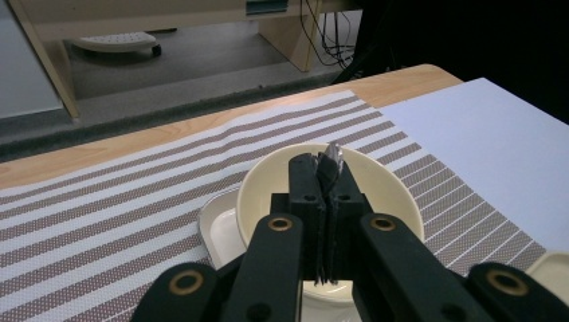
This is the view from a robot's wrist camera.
Input: Determine whether the surface at (344,187) or the surface at (520,207) is closer to the camera.
Output: Closer: the surface at (344,187)
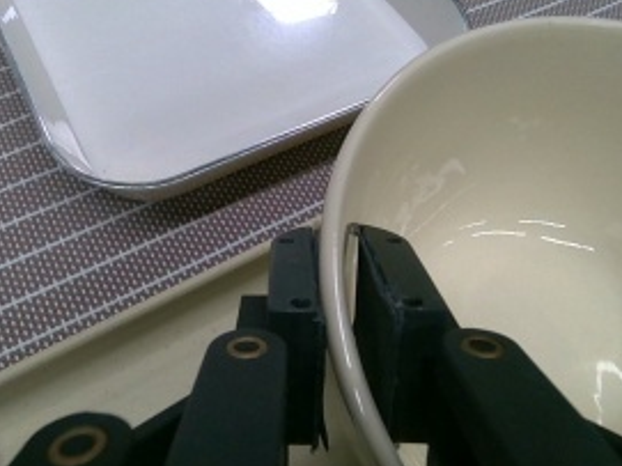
Input: Determine whether the surface at (322,196) or the surface at (102,407) is closer to the camera.
Output: Closer: the surface at (102,407)
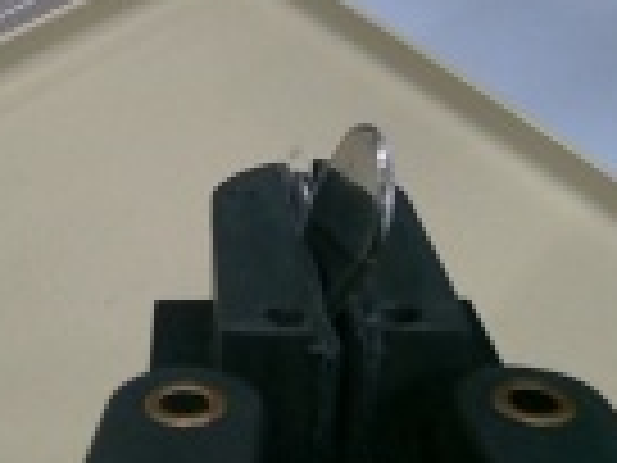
Input: Determine whether the surface at (514,256) or the surface at (324,265) is closer to the camera.
Output: Closer: the surface at (324,265)
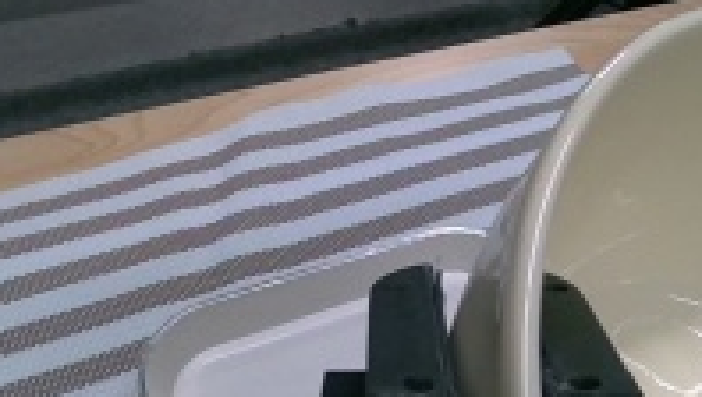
Input: Determine whether the surface at (253,225) or the surface at (448,111) is closer to the camera.
Output: Closer: the surface at (253,225)
